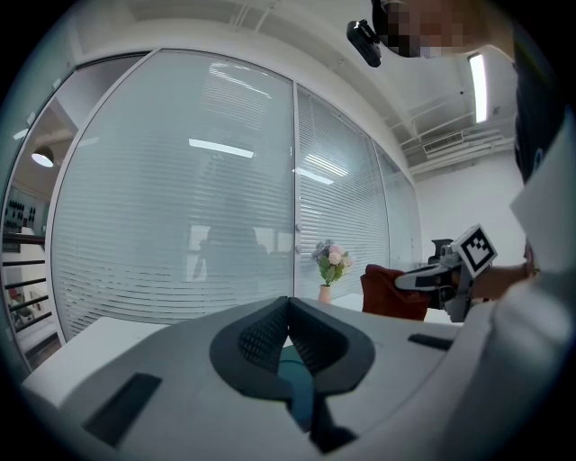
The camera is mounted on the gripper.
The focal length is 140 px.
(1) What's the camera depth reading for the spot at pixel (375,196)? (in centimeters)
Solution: 110.7 cm
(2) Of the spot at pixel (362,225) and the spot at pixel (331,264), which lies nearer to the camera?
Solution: The spot at pixel (331,264)
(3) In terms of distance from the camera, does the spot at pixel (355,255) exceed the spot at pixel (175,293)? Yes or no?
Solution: Yes
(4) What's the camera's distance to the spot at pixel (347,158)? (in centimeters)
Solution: 94.8 cm
